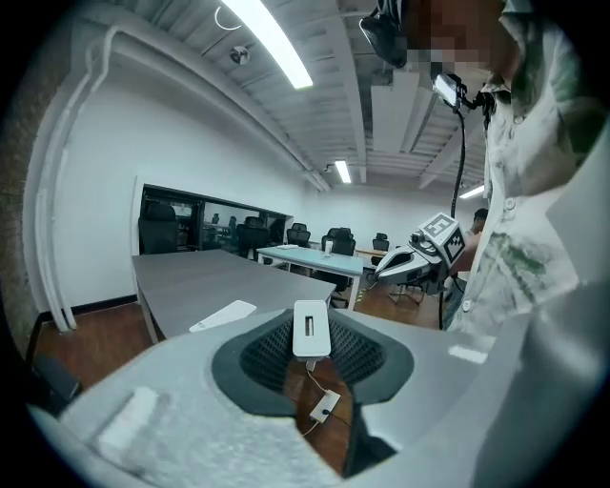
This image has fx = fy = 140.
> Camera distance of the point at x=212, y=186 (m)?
approximately 1.7 meters
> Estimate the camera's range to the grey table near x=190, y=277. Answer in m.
approximately 0.6 meters
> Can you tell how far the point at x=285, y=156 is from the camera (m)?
approximately 2.4 meters
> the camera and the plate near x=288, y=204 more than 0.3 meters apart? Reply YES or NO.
not in view
